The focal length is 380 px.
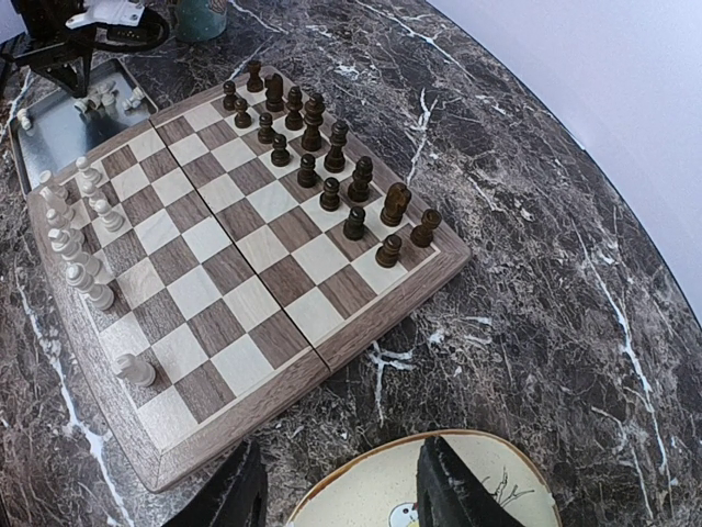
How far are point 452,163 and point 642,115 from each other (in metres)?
0.269

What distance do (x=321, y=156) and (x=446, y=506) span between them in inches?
11.08

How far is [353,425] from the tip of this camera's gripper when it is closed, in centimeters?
15.8

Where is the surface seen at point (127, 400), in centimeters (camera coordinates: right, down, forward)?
(-13.7, 8.8, 20.6)

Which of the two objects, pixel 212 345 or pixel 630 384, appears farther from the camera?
pixel 630 384

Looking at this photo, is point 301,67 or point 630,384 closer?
point 630,384

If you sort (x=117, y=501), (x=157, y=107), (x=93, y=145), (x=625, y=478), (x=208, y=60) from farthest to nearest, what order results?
(x=208, y=60) → (x=157, y=107) → (x=93, y=145) → (x=625, y=478) → (x=117, y=501)

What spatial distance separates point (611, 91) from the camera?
35.7 cm

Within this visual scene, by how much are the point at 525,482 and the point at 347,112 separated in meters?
0.371

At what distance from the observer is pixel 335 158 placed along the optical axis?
291 millimetres

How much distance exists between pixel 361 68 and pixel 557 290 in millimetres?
332

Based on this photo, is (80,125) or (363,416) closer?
(363,416)

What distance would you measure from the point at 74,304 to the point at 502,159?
42.2 cm

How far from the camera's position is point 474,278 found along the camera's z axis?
30.1 cm

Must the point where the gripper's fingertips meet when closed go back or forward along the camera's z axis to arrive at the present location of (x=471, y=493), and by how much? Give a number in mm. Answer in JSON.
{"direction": "back", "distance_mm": 30}

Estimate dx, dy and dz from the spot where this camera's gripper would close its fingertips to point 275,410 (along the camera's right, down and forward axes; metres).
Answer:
(-0.040, 0.037, 0.123)

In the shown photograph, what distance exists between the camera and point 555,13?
37.4cm

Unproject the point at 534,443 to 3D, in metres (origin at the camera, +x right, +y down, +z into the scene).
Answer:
(0.150, 0.138, 0.242)

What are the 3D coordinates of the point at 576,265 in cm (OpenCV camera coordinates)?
(23.2, 0.1, 32.0)

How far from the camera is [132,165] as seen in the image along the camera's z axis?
0.286 meters

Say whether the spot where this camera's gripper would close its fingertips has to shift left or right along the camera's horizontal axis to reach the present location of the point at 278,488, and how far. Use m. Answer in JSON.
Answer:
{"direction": "left", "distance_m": 0.041}

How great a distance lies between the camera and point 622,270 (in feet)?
1.066

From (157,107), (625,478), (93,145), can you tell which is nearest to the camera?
(625,478)

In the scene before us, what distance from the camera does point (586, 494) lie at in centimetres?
22.3

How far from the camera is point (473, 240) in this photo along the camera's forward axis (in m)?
0.318

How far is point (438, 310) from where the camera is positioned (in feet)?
0.934

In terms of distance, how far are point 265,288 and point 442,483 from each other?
0.194 meters
